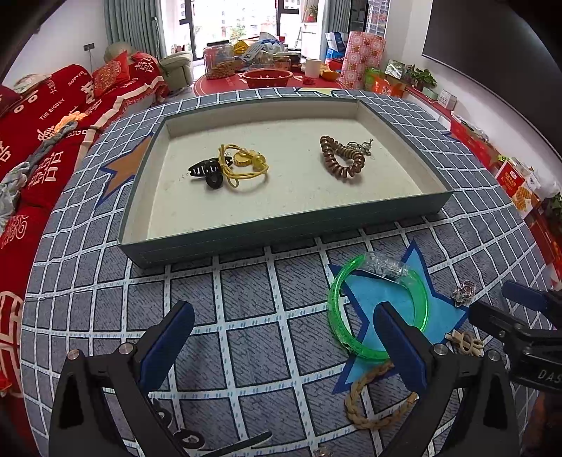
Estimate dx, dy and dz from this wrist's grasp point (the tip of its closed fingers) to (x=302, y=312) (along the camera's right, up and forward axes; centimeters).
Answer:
(1.3, -1.2, 0.4)

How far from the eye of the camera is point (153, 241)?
0.120 m

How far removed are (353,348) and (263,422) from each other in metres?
0.071

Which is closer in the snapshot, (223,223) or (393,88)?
(223,223)

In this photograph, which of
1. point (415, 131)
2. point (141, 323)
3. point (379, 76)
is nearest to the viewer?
point (141, 323)

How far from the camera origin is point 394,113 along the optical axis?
342mm

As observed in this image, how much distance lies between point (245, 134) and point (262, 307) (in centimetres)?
21.3

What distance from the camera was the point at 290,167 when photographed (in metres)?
0.210

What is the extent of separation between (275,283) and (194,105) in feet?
1.243

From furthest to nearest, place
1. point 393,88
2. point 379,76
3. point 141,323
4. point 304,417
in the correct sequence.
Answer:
point 379,76 > point 393,88 > point 141,323 > point 304,417

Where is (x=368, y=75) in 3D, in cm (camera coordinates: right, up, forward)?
(96.5, 187.7, 180.2)

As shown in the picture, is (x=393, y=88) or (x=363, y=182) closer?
(x=363, y=182)

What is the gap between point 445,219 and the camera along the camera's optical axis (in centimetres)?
18.6

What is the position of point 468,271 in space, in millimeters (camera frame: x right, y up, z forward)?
(178, -30, 152)

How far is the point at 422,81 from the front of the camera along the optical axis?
142.3 centimetres

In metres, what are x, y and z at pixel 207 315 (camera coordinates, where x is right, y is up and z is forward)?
(-0.050, -0.049, 0.131)

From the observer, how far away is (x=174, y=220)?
0.561 feet

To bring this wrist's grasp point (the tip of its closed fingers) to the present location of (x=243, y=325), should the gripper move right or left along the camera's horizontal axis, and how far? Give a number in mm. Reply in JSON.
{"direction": "left", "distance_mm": 25}

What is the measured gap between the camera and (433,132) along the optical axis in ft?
1.052

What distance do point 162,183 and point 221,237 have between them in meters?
0.123

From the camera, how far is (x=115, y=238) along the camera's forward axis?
161mm

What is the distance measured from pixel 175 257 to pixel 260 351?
0.287 feet

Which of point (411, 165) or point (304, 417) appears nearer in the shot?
point (304, 417)

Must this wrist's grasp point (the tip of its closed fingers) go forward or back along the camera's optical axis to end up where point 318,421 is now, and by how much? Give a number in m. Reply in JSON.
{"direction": "back", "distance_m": 0.035}

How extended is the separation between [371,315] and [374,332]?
1.2cm

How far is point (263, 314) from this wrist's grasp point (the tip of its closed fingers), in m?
0.018

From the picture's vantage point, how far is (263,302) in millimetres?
138
